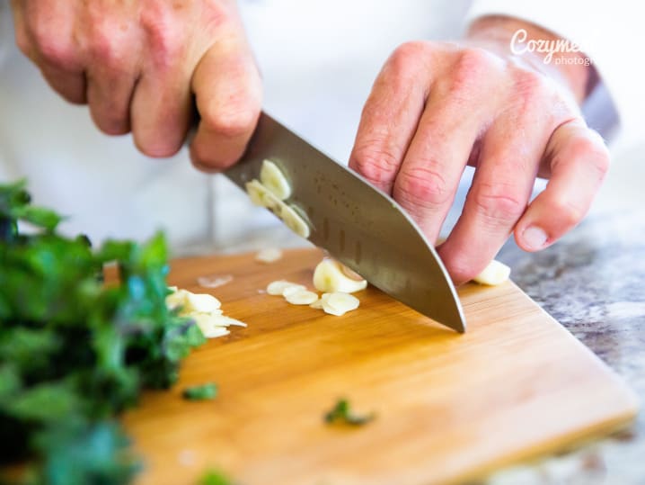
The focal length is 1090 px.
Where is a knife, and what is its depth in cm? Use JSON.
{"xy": [356, 222], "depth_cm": 52.5}
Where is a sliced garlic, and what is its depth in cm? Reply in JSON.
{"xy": [336, 278], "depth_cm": 54.5}
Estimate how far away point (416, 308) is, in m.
0.517
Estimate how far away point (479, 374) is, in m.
0.461
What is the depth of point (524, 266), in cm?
61.6
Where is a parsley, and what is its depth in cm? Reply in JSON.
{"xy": [347, 415], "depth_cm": 43.4}
